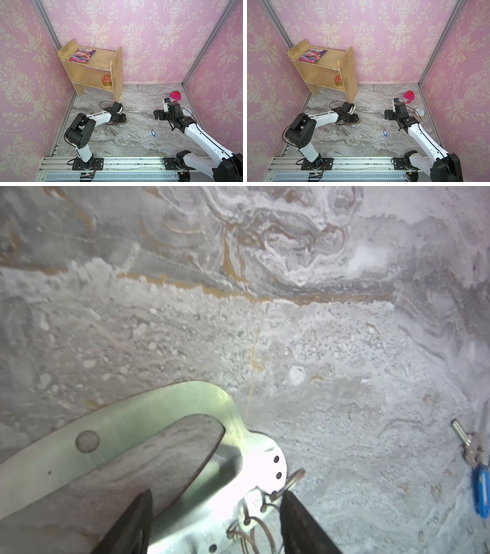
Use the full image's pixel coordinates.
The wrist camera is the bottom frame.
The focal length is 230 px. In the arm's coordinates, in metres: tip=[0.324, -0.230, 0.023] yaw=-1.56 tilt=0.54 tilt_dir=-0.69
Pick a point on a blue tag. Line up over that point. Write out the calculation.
Blue tag: at (482, 492)
Where the gripper would land: (204, 488)
Gap right in the image ≈ 0.248 m
Gap up in the image ≈ -0.050 m
Image right, in the arm's axes = (cos(yaw), sin(yaw)) = (cos(-1.56), sin(-1.56)) = (0.011, -1.000)
Image up, in the arm's axes = (-sin(yaw), cos(yaw)) = (1.000, 0.011)
Move = gap right · image right + gap up · image up = 0.248 · (0.011, -1.000) + (-0.050) · (1.000, 0.011) = (-0.047, -0.249) m
Target = tip + move = (0.324, -0.230) + (-0.047, -0.249) = (0.277, -0.479) m
Length of the move = √((-0.047)² + (-0.249)²) = 0.253 m
Lined up before moving (within 0.02 m)? 0.253 ≥ 0.02, so no
